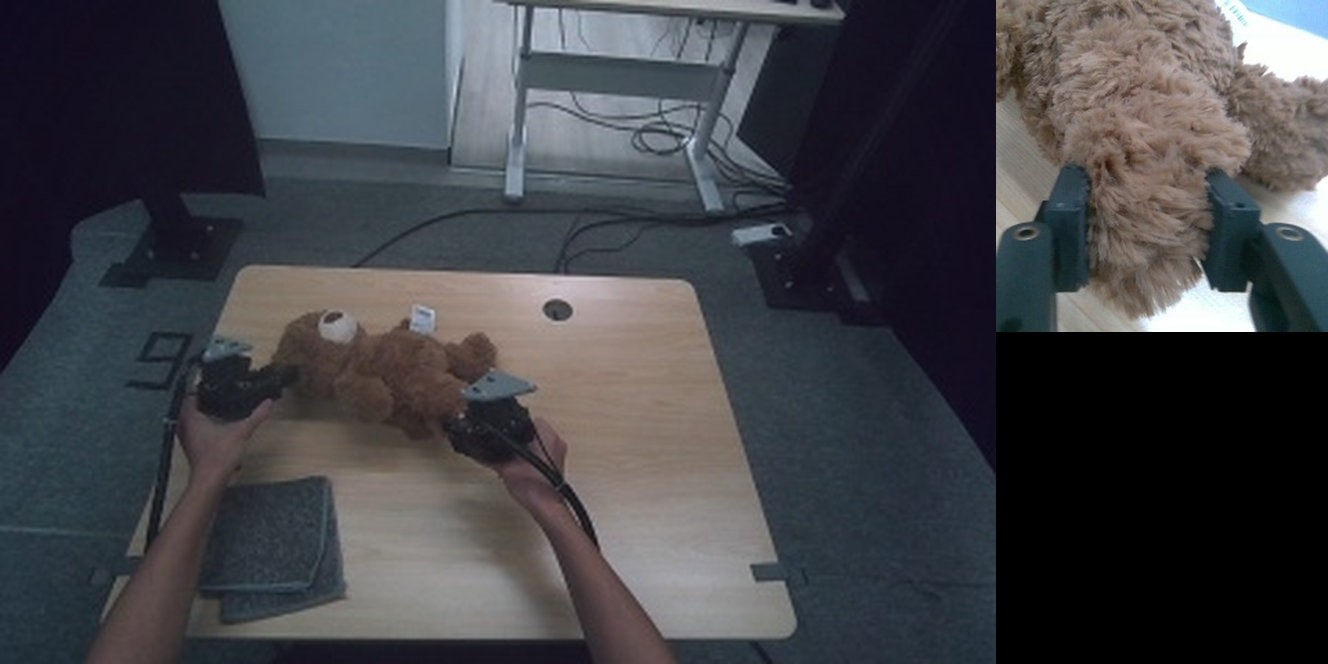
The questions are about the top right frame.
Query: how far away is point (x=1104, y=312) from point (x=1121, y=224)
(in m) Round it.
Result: roughly 0.10m
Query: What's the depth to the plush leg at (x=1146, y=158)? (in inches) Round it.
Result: 3in, roughly.
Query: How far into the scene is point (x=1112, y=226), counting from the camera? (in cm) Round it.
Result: 8cm.
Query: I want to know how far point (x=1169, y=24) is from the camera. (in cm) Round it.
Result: I'd say 12cm.
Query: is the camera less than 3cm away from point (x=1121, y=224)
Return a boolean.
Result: False
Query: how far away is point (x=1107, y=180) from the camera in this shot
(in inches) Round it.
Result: 3in from the camera.
